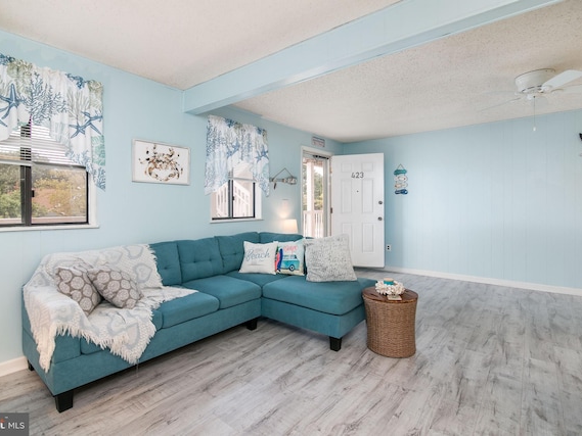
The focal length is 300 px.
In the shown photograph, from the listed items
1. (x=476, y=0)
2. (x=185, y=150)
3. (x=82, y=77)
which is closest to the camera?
(x=476, y=0)

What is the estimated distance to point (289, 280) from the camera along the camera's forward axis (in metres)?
3.08

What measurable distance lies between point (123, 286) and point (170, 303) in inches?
14.4

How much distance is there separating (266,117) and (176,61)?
188 centimetres

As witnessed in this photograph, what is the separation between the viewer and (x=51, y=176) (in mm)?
2530

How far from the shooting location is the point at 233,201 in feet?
13.8

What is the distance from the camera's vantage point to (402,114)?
4.31 m

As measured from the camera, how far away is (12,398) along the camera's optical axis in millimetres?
1919

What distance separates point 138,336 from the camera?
2.05 metres

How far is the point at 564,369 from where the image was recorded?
2.33 metres

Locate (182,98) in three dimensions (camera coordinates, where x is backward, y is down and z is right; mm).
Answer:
(-3374, -1334, -1211)

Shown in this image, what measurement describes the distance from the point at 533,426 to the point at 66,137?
12.4ft

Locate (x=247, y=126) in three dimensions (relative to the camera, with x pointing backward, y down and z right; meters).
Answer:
(-4.11, -1.25, -0.60)

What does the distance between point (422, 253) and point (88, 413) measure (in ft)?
16.6

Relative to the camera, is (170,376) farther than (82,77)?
No

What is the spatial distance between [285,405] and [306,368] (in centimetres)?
47

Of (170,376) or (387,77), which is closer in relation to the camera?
(170,376)

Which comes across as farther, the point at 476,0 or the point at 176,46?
the point at 176,46

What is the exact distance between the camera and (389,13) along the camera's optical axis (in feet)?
6.47

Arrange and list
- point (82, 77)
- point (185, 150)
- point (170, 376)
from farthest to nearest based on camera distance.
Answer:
1. point (185, 150)
2. point (82, 77)
3. point (170, 376)

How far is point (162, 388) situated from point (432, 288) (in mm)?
3861

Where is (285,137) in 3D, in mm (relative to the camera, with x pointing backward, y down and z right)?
(-4847, -1286, -85)

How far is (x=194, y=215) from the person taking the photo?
11.6ft
